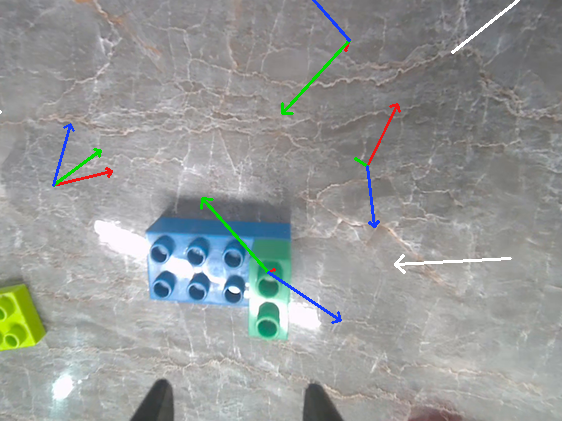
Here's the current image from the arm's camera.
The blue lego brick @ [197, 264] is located 6.0 centimeters from the end effector's fingertips.
